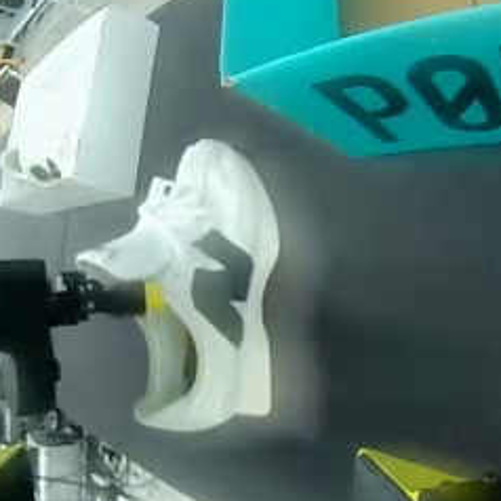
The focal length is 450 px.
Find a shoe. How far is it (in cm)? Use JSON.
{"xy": [201, 243], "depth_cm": 39.9}
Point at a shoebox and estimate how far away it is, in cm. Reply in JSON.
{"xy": [468, 26], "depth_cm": 14.8}
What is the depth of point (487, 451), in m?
0.257
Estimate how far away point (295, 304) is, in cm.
40.0
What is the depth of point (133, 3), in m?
2.388
